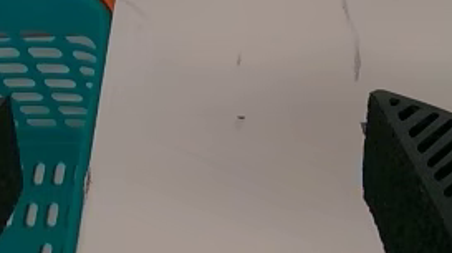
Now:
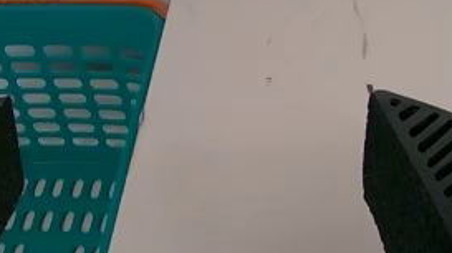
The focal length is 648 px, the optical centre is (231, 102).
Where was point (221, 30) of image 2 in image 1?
[177, 44]
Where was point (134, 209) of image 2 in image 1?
out of view
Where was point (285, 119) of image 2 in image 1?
[261, 174]
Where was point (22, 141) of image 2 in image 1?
out of view
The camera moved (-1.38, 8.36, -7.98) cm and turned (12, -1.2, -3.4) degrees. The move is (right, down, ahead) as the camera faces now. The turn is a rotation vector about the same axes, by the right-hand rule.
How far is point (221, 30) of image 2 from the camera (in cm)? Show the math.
In image 1: (177, 44)
Lens distortion: small
Corrected for the turn = (177, 44) rotated by (-12, 1.2, 3.4) degrees = (190, 177)
Shift in y = 177 - 30 = 147 px
Pixels from centre = 177 - 102 = 75 px
Depth = (focal length × move down - pixels from centre × move ahead) / shift = (648 × 8.36 - 75 × (-7.98)) / 147 = (5417.28 - (-598.5)) / 147 = 6015.78 / 147 = 40.9 cm
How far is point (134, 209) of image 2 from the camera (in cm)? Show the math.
In image 1: out of view, so can't triangulate
Depth by eye ≈ 32.7 cm
